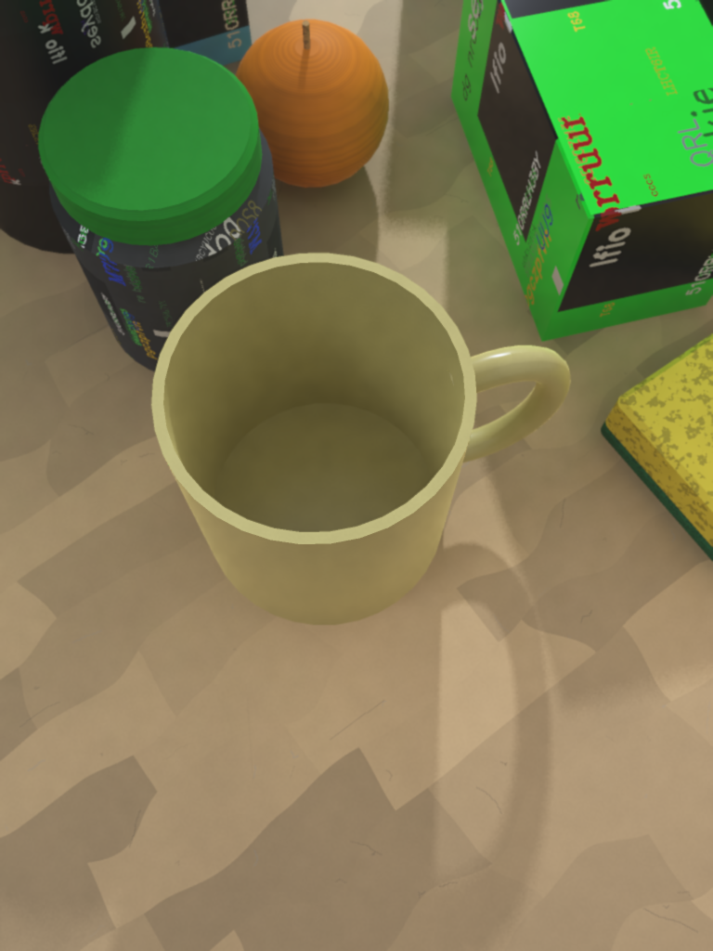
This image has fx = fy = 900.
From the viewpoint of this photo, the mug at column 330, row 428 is 32.0 cm away.
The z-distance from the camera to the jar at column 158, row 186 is 24.7 cm.
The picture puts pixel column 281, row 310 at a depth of 26.3 cm.
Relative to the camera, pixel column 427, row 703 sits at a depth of 28.9 cm.
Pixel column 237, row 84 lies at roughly 26.0 cm from the camera.
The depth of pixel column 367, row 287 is 25.0 cm.
